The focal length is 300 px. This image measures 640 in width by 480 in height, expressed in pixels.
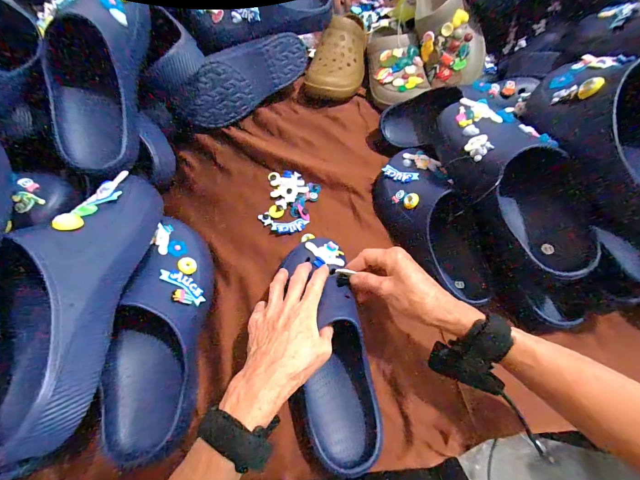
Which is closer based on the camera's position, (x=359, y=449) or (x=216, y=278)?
(x=359, y=449)

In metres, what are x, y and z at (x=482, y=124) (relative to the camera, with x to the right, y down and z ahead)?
(0.221, -0.158, 0.407)

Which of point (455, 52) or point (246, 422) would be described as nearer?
point (246, 422)

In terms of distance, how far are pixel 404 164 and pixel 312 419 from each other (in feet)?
1.29

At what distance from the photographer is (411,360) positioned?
39.6 centimetres

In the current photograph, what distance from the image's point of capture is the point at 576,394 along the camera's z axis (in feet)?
0.84

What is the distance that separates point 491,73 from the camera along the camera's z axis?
619 millimetres

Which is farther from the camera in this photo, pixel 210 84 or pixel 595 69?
pixel 210 84

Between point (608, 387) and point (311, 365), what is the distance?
0.847 feet

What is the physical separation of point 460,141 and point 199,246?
39.7 centimetres

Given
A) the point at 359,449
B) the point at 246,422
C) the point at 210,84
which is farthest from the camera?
the point at 210,84

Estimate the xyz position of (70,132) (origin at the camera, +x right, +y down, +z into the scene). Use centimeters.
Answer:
(-31.3, -13.5, 37.5)

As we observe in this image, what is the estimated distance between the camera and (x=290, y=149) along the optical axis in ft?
1.87

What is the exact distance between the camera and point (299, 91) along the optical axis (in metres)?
0.63

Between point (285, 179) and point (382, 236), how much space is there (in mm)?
199

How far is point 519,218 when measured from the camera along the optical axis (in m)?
0.38

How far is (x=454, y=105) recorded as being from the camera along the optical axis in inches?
16.91

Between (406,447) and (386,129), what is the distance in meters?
0.49

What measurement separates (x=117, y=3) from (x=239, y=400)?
0.49 m

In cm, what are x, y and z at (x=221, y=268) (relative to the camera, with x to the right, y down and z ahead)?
(-15.1, 4.4, 45.6)

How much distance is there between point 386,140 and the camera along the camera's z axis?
1.835 ft

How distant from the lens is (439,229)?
1.478 feet

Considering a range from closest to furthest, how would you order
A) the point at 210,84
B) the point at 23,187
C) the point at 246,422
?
1. the point at 246,422
2. the point at 23,187
3. the point at 210,84
